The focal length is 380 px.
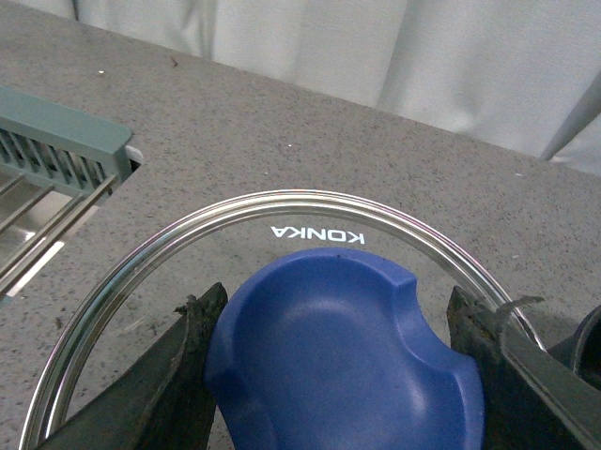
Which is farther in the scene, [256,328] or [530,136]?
[530,136]

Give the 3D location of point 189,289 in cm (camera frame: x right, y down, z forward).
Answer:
(-7.3, 3.8, 24.5)

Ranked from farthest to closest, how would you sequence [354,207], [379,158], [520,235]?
[379,158]
[520,235]
[354,207]

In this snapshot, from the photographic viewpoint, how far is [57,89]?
14.89 inches

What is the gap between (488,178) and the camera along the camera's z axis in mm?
366

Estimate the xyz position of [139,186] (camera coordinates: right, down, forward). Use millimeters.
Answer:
(-130, -36, 302)

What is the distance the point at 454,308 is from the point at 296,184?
0.783 feet

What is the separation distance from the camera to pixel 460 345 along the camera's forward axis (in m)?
0.09

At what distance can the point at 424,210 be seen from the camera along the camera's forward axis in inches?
12.76

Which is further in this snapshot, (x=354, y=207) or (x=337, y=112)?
(x=337, y=112)

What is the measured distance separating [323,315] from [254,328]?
1.7 cm

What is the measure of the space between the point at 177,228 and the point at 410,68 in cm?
34.3

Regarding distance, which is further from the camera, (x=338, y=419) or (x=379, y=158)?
(x=379, y=158)

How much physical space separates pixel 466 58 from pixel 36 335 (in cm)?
41.7

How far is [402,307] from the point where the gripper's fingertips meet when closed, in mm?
19

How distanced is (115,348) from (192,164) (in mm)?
168

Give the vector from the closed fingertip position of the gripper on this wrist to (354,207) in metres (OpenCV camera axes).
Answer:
(0.012, -0.028, 0.053)

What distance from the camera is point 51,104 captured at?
34.8 cm

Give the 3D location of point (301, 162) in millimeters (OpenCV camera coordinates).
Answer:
(2, -63, 345)

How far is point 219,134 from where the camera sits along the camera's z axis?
35.8 centimetres

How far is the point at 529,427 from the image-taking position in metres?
0.07

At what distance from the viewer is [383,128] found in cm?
39.9

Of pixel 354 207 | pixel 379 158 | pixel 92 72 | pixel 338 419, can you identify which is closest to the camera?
pixel 338 419

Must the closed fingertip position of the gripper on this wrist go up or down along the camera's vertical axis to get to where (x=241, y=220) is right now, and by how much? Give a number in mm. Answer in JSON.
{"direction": "up", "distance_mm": 23}

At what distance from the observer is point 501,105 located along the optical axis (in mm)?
377

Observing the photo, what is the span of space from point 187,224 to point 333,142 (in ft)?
0.84

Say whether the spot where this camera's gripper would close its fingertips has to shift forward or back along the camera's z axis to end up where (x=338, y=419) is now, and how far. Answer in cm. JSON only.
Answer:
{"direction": "back", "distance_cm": 2.1}
